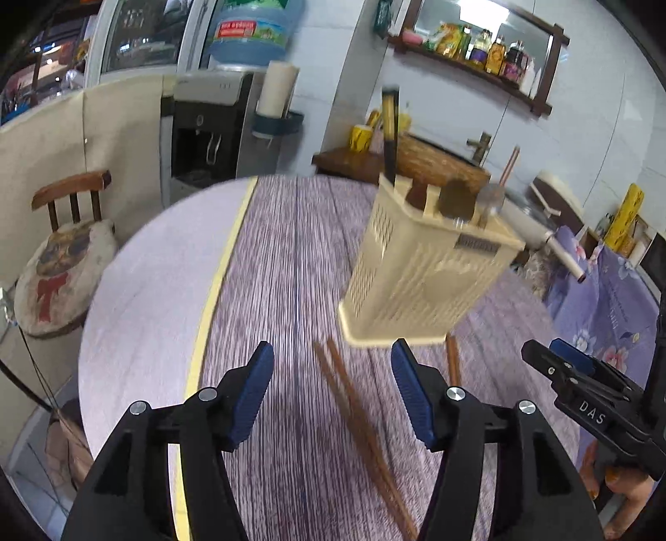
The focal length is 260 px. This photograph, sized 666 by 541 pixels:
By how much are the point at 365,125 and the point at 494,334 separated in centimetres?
104.2

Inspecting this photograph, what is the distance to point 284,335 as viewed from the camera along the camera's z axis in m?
0.246

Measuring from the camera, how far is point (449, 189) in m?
0.202

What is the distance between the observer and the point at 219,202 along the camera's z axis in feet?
1.295

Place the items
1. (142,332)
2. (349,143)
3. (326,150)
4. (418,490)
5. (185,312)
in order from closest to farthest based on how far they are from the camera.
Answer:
(418,490) < (142,332) < (185,312) < (326,150) < (349,143)

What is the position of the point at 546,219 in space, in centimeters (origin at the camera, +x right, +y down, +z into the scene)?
(71.0, -20.2, 61.5)

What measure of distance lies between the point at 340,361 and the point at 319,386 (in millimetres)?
33

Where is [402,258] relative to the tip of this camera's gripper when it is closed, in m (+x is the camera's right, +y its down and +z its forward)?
(0.050, -0.050, 0.049)

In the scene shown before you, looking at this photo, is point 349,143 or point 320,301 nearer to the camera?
point 320,301

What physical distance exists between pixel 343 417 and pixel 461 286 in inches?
6.19

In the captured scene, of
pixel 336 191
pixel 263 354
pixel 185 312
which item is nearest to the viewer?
pixel 263 354

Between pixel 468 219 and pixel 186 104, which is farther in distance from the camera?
pixel 186 104

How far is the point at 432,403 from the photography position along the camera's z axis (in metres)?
0.072

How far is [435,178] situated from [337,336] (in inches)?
25.81

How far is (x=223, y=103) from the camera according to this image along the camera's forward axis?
0.540m

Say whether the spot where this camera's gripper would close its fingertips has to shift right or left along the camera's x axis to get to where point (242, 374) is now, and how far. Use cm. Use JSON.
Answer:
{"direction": "left", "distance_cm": 3.4}

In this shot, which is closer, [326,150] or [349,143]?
[326,150]

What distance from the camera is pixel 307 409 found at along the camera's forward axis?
19.5 centimetres

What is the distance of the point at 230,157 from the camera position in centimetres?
65.5

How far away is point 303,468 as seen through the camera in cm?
15.5

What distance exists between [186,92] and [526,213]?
1119 millimetres

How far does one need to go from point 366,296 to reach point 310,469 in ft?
0.507

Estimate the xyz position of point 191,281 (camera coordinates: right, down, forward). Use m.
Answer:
(-0.163, 0.002, 0.260)

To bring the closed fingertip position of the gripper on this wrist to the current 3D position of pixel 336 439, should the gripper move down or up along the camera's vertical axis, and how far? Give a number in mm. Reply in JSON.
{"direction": "down", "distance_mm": 96}

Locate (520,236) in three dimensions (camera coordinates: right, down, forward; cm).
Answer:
(59.2, -13.7, 64.2)

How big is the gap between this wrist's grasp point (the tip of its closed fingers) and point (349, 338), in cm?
13.2

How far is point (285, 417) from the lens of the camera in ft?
0.605
